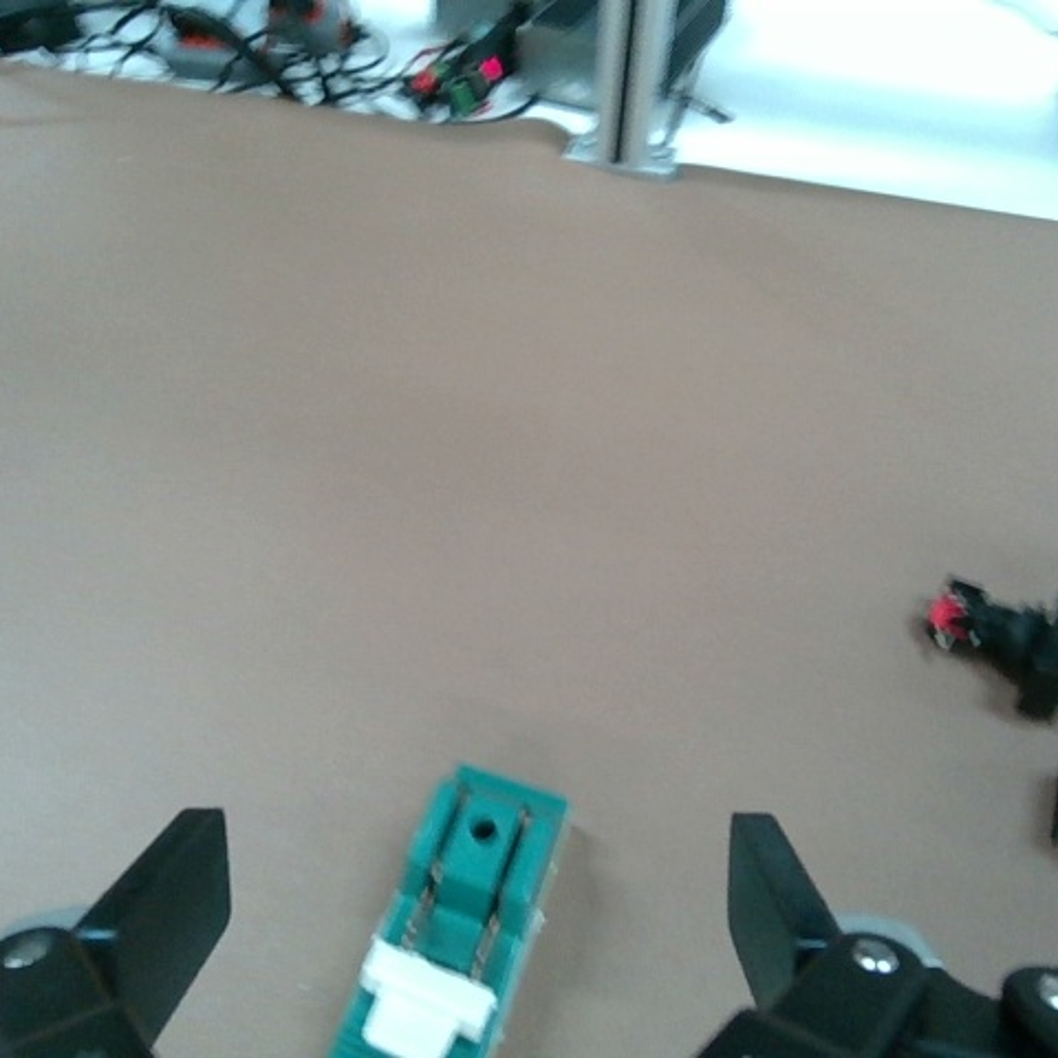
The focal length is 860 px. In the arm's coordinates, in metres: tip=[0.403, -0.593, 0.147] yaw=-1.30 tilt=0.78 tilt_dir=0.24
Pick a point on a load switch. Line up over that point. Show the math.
Load switch: pixel (459, 918)
Going straight down, the gripper lands at: (488, 990)
Offset right in the image ≈ -0.009 m
Offset up in the image ≈ 0.022 m
Image right, in the arm's axes = (cos(yaw), sin(yaw)) = (cos(-1.30), sin(-1.30)) = (0.267, -0.964)
Image up, in the arm's axes = (-sin(yaw), cos(yaw)) = (0.964, 0.267)
Move = offset right × image right + offset up × image up = -0.009 × (0.267, -0.964) + 0.022 × (0.964, 0.267) = (0.019, 0.015) m
Target = tip + move = (0.403, -0.593) + (0.019, 0.015) = (0.422, -0.578) m
Length of the move = √(0.019² + 0.015²) = 0.024 m
Lined up before moving (within 0.02 m)? 0.024 ≥ 0.02, so no
